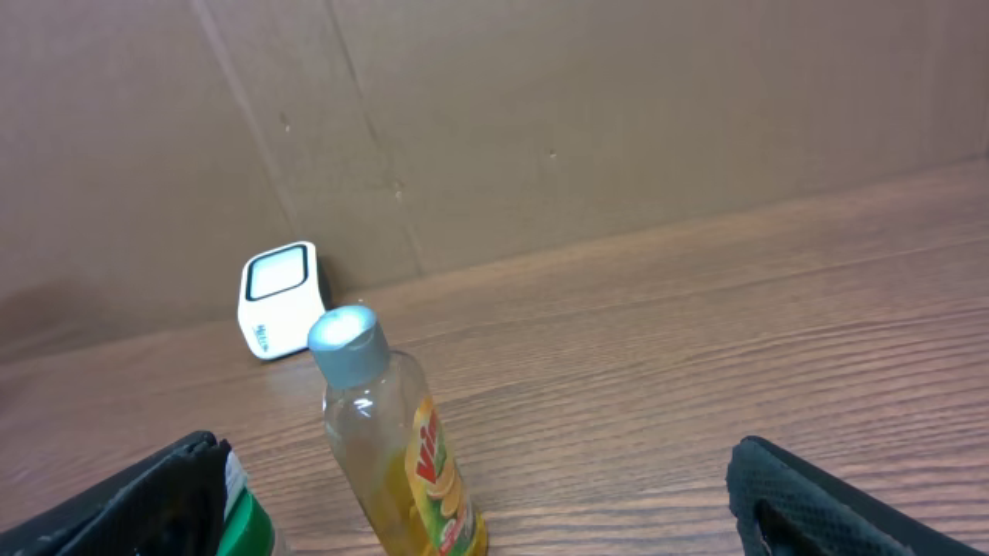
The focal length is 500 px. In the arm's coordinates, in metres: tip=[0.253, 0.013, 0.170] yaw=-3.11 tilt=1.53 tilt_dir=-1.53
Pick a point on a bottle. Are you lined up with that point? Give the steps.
Bottle: pixel (393, 454)
Where the gripper would land, going straight down: below the image
Gap right in the image ≈ -0.066 m
Gap up in the image ≈ 0.093 m
Image right, in the arm's axes = (cos(yaw), sin(yaw)) = (cos(-3.11), sin(-3.11)) = (-1.000, -0.032)
Image up, in the arm's axes = (-sin(yaw), cos(yaw)) = (0.032, -1.000)
Move = gap right × image right + gap up × image up = -0.066 × (-1.000, -0.032) + 0.093 × (0.032, -1.000) = (0.069, -0.091) m
Target = tip + move = (0.253, 0.013) + (0.069, -0.091) = (0.322, -0.078) m
Length of the move = √(0.069² + (-0.091)²) = 0.114 m
Lined up (within 0.02 m)? 0.114 ≥ 0.02, so no
